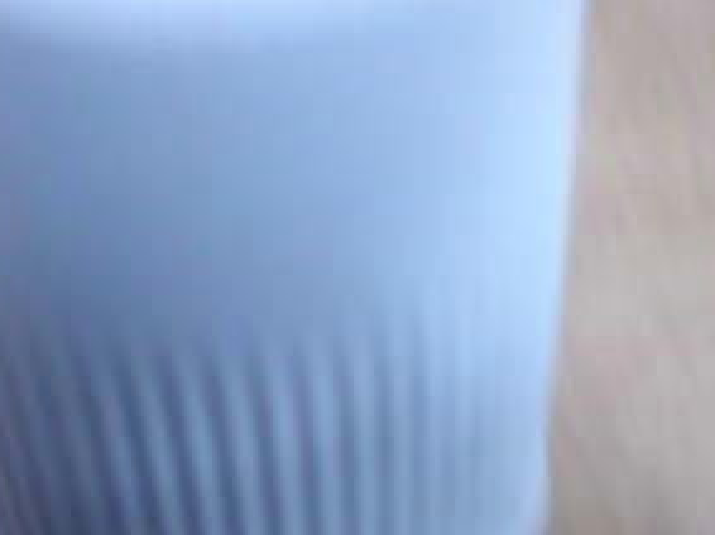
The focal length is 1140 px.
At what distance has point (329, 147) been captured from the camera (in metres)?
0.115

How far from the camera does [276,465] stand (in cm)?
12.8

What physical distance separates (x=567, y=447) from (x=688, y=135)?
101 millimetres

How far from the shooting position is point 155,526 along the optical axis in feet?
0.430

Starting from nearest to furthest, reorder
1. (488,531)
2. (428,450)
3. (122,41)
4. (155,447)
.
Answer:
(122,41) < (155,447) < (428,450) < (488,531)

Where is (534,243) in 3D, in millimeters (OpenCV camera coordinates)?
(25, -3, 166)

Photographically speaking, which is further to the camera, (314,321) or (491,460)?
(491,460)

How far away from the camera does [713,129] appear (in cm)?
29.5

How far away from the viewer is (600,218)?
0.273 metres

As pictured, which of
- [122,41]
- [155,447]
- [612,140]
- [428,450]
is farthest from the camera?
[612,140]

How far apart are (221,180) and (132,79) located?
12 millimetres

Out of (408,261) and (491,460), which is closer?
(408,261)

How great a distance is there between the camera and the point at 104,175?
0.107m

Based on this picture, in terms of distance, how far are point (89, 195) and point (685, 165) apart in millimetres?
208

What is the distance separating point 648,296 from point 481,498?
0.113 metres

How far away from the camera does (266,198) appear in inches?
4.41

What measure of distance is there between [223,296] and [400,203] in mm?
23

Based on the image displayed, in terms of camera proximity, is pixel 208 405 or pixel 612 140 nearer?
pixel 208 405

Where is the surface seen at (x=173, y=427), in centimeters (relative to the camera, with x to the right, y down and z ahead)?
(-2.0, 1.7, 12.2)

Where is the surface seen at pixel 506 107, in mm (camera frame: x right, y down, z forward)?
(20, -21, 158)

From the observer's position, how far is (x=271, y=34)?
0.356ft

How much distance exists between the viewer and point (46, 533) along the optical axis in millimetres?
140
